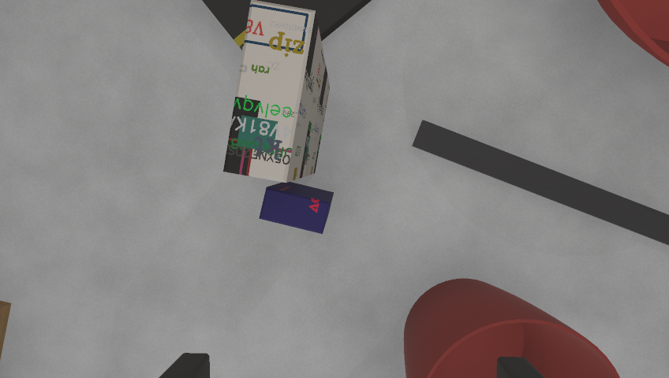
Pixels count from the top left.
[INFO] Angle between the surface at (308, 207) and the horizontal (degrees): 0
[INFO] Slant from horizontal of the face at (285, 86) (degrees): 0
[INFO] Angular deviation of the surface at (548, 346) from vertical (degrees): 6
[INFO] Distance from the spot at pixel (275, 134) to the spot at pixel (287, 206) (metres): 0.06
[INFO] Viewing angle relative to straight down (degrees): 3
